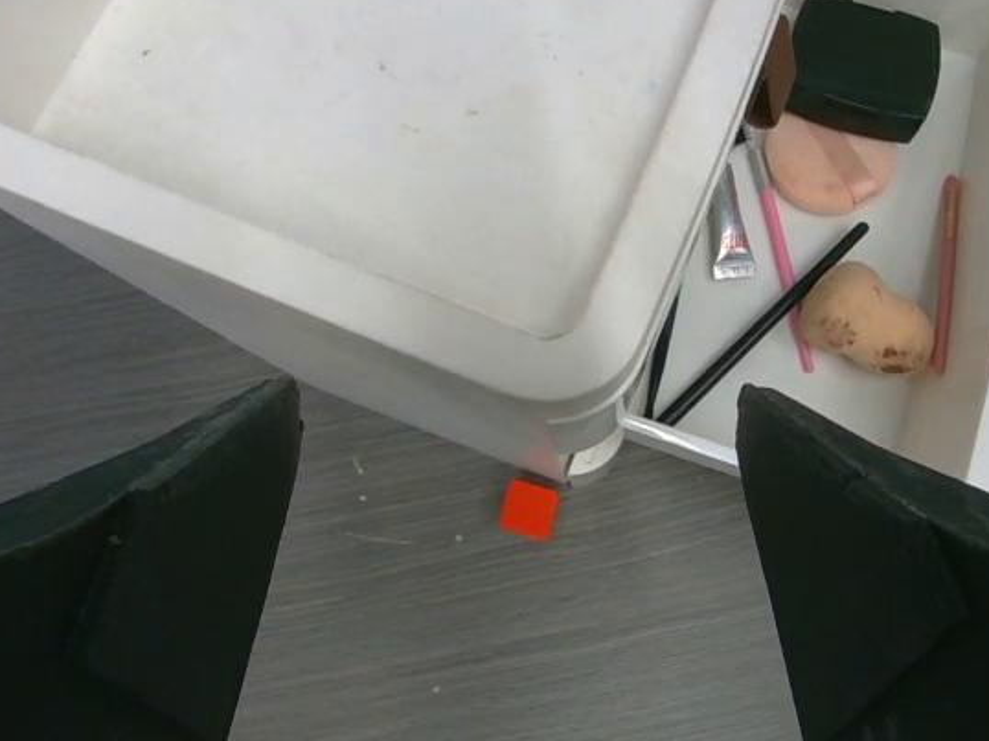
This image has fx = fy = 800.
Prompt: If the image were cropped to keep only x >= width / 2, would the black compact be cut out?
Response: No

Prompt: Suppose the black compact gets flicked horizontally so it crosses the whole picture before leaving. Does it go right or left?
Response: Left

